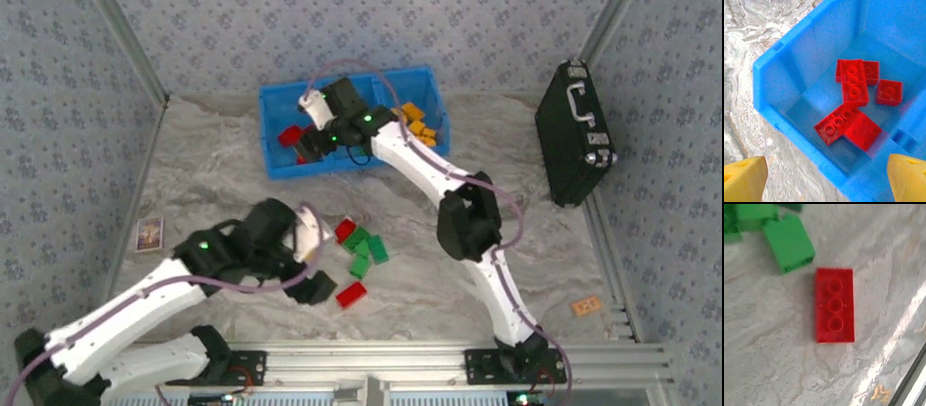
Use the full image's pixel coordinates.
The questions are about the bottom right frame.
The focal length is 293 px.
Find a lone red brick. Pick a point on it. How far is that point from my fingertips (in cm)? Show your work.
Where the fingertips would meet: at (843, 392), depth ≈ 9.3 cm
Lone red brick: at (835, 305), depth ≈ 25.1 cm
Ahead = object depth − fingertip depth = 25.1 − 9.3 = 15.8 cm
Right of the fingertips ≈ -0.5 cm
Down from the fingertips ≈ -1.5 cm
Total distance = √(ahead² + right² + down²) = √(15.8² + (-0.5)² + (-1.5)²) = 15.9 cm
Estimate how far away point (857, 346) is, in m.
0.268
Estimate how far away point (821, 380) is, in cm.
25.6
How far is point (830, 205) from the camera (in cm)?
28.6
